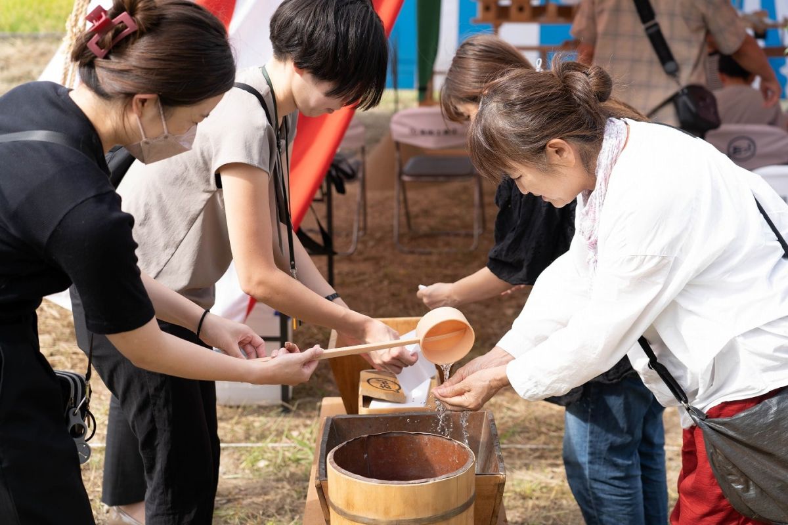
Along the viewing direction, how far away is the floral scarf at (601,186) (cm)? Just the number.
224.3

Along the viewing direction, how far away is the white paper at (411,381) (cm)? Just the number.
288.6

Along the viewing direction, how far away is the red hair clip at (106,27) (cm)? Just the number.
206.2

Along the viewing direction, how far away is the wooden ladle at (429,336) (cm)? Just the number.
260.7

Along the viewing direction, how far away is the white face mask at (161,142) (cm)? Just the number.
217.4

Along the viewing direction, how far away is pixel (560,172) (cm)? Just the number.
228.3

